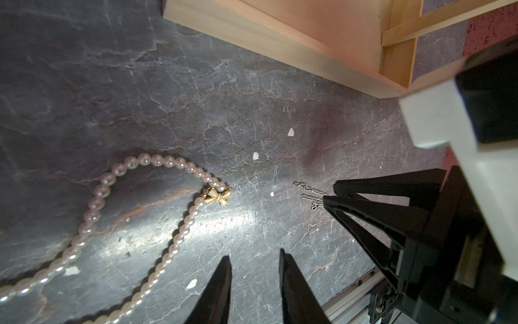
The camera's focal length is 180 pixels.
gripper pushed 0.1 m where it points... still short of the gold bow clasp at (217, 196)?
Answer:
no
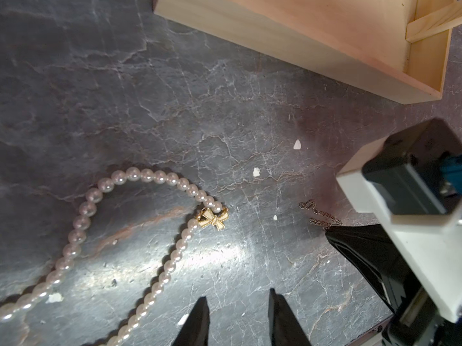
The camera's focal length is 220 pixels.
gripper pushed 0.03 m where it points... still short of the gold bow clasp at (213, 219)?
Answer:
yes
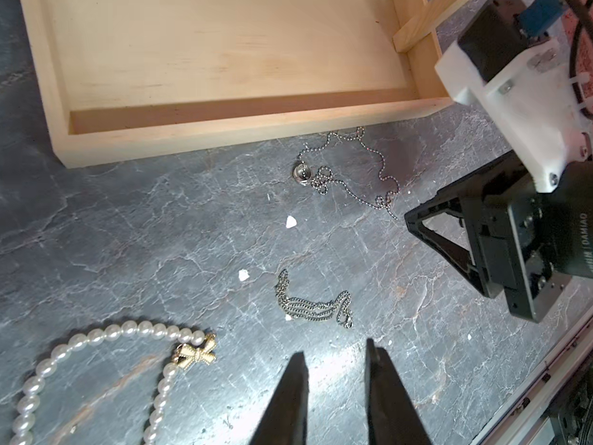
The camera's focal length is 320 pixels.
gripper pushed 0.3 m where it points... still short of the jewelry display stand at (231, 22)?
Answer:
no
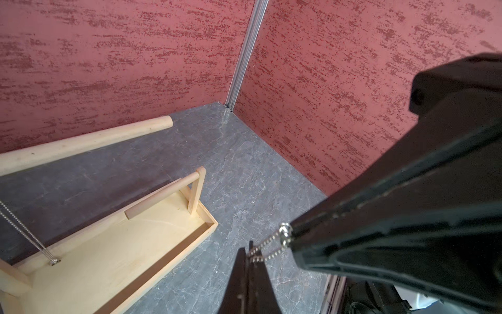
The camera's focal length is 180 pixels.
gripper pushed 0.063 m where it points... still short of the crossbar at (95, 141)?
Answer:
yes
